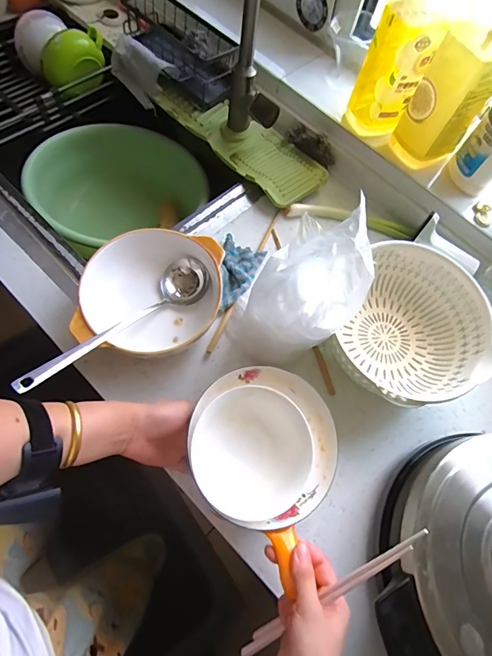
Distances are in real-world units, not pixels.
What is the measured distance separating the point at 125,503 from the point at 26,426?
971 millimetres

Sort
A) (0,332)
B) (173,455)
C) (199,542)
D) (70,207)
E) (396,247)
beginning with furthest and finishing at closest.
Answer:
(0,332) → (199,542) → (70,207) → (396,247) → (173,455)

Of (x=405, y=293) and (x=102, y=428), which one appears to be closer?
(x=102, y=428)

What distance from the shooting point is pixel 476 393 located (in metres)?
0.599

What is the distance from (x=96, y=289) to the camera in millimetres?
538

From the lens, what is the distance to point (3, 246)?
1.984ft

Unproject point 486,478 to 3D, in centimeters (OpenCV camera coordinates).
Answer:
(27.4, 17.0, 45.1)

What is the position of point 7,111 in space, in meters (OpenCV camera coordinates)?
(-0.491, -0.447, 0.797)

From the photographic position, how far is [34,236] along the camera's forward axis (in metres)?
0.617

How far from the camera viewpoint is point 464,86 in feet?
1.689

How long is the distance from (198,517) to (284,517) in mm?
930

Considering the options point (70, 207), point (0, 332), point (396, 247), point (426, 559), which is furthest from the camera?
point (0, 332)

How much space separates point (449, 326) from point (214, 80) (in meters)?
0.599

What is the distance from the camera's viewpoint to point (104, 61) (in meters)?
0.791

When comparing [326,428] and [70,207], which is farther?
[70,207]

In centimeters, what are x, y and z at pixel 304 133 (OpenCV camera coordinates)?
(10.6, -35.4, 70.0)

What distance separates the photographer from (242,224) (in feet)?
2.215

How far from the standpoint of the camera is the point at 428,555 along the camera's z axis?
0.412 meters

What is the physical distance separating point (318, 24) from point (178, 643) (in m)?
1.531

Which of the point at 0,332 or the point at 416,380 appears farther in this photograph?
the point at 0,332

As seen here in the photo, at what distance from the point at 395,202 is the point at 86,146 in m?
0.646

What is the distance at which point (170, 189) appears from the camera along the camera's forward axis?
955mm

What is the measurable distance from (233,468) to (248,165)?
0.545 meters
